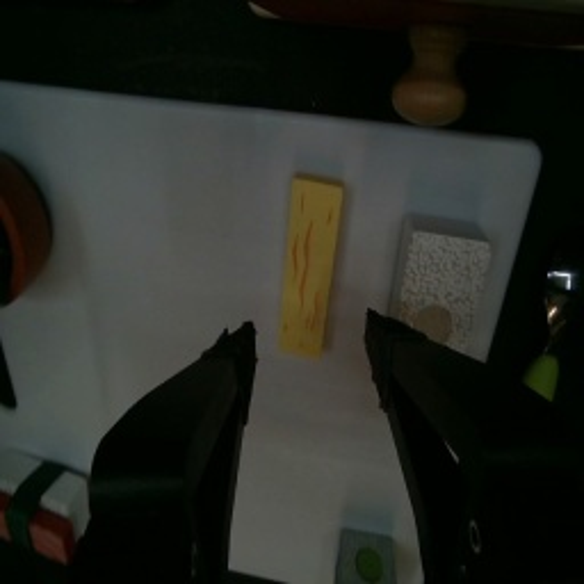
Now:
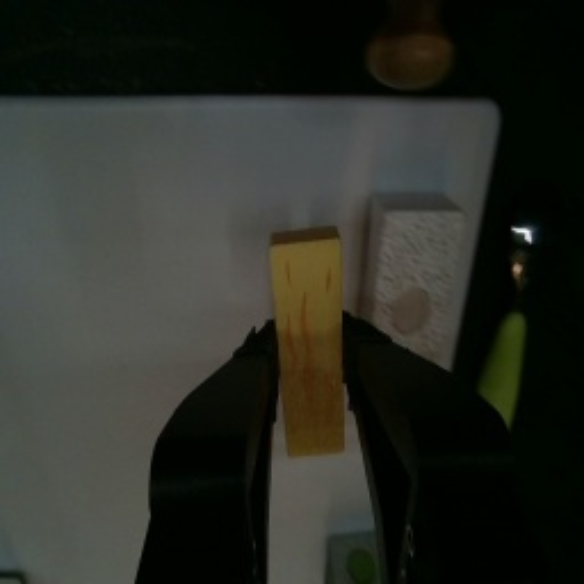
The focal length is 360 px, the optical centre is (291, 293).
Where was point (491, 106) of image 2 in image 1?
[532, 147]
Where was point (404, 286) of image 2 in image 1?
[427, 302]
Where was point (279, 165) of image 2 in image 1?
[325, 176]
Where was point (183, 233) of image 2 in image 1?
[240, 221]
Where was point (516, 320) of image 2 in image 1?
[549, 361]
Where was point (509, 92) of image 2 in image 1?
[552, 137]
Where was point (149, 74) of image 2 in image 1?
[226, 87]
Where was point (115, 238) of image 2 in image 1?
[186, 216]
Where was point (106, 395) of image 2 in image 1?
[165, 345]
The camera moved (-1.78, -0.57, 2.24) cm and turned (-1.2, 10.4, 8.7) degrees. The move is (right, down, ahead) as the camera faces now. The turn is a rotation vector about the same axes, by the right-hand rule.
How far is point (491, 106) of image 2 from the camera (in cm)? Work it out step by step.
Same point in image 1: (532, 147)
Lens distortion: small, but non-square pixels can throw off triangulation
Depth by eye ≈ 15.9 cm
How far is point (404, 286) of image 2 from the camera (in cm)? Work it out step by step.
Same point in image 1: (427, 302)
Lens distortion: small
With the camera's turn undone = (427, 302) rotated by (1.2, -10.4, -8.7) degrees = (356, 279)
Disparity in x = 356 − 404 = -48 px
Pixels from centre = 356 − 291 = 65 px
Depth = (focal length × move right − pixels from centre × move ahead) / disparity = (360 × (-1.78) − 65 × 2.24) / (-48) = (-640.8 − 145.6) / (-48) = -786.4 / (-48) = 16.4 cm
